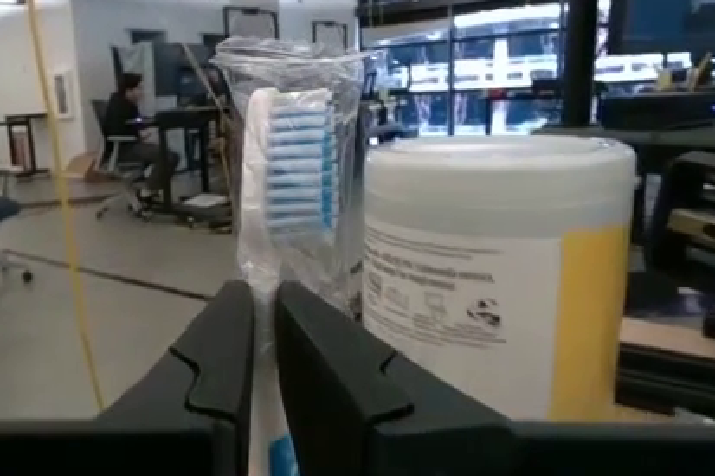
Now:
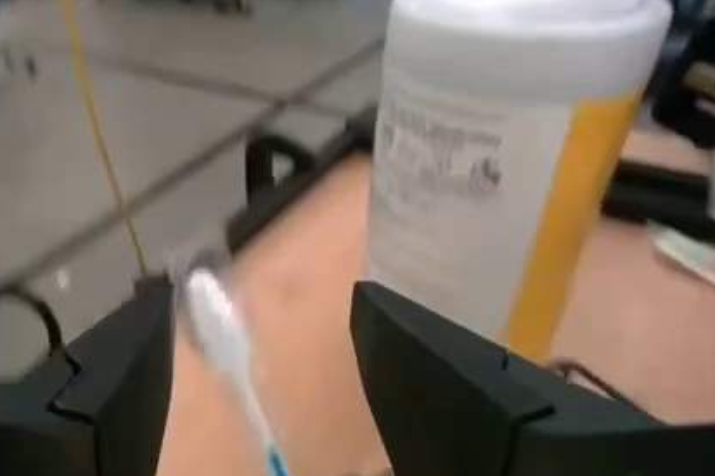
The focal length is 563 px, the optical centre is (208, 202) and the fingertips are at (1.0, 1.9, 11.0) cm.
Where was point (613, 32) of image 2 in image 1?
[585, 160]
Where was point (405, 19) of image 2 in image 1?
[379, 166]
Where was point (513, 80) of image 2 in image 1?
[494, 212]
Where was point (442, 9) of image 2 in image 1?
[413, 154]
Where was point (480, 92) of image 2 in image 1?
[463, 227]
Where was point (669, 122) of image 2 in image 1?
[666, 269]
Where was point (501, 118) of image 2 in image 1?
[490, 252]
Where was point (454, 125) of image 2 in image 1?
[442, 266]
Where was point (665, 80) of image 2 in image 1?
[650, 232]
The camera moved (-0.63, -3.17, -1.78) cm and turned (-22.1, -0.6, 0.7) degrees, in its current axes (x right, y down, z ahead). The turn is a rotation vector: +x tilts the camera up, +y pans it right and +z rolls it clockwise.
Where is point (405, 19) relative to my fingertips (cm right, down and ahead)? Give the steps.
In image 1: (379, 166)
Lens distortion: small
With the camera's turn undone = (379, 166) rotated by (22.1, 0.6, -0.7) degrees = (403, -73)
Parallax in y = -73 − 19 = -92 px
Pixels from centre = -73 − 202 = -275 px
Depth = (focal length × move down − pixels from centre × move ahead) / parallax = (563 × (-3.17) − (-275) × (-1.78)) / (-92) = (-1784.71 − 489.5) / (-92) = -2274.21 / (-92) = 24.7 cm
Right of the camera = (x − centre x) × depth / focal length = (405 − 208) × 24.7 / 563 = 8.6 cm
Down from the camera = (y − centre y) × depth / focal length = (19 − 202) × 24.7 / 563 = -8.0 cm
From the fingertips = (right, down, depth) − fingertips = (8.6, -8.0, 24.7) − (1.0, 1.9, 11.0) = (7.6, -9.9, 13.7) cm
If I closed now, would that point be between the fingertips? no
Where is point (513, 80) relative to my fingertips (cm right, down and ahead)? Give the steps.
In image 1: (494, 212)
Lens distortion: small
With the camera's turn undone = (494, 212) rotated by (22.1, 0.6, -0.7) degrees = (521, -20)
Parallax in y = -20 − 80 = -100 px
Pixels from centre = -20 − 202 = -222 px
Depth = (focal length × move down − pixels from centre × move ahead) / parallax = (563 × (-3.17) − (-222) × (-1.78)) / (-100) = (-1784.71 − 395.16) / (-100) = -2179.87 / (-100) = 21.8 cm
Right of the camera = (x − centre x) × depth / focal length = (513 − 208) × 21.8 / 563 = 11.8 cm
Down from the camera = (y − centre y) × depth / focal length = (80 − 202) × 21.8 / 563 = -4.7 cm
From the fingertips = (right, down, depth) − fingertips = (11.8, -4.7, 21.8) − (1.0, 1.9, 11.0) = (10.8, -6.6, 10.8) cm
If I closed now, would that point be between the fingertips? no
